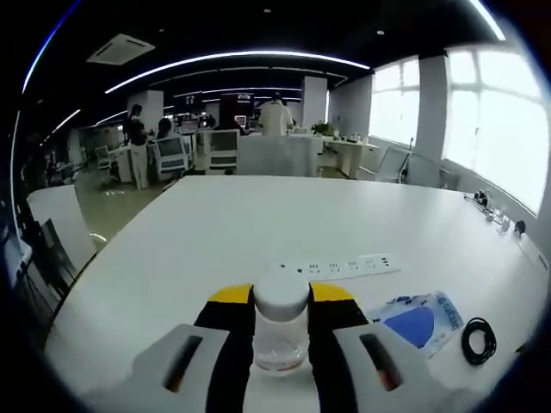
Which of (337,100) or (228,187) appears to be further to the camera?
(337,100)

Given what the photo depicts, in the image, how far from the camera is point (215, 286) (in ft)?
0.914

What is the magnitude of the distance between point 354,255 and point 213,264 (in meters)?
0.299

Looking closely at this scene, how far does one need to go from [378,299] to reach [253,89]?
19.853 feet

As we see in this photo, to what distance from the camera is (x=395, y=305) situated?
0.222 meters

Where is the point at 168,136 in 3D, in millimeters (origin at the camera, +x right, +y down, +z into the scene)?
(-1579, -947, 2044)

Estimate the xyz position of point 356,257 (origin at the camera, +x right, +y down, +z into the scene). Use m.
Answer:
(0.164, 0.116, 0.362)

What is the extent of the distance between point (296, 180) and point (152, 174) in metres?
3.219

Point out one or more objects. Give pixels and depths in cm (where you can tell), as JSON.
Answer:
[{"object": "white table", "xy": [258, 215], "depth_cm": 51.3}, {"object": "white lid", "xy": [281, 298], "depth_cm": 9.0}, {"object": "small clear jar", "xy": [280, 335]}, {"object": "white power strip", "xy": [331, 265], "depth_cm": 34.2}, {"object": "coiled black cable", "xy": [479, 340]}]

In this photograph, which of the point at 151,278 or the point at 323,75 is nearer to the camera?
the point at 151,278

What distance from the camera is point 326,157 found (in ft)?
14.852

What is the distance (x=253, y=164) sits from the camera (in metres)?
0.996

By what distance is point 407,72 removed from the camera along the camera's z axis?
80.55 inches

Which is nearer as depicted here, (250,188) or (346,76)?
(250,188)

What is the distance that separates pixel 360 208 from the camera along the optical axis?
0.580m

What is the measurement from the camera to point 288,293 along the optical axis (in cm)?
9.3

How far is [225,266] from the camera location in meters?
0.328

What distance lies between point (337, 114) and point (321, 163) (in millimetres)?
2407
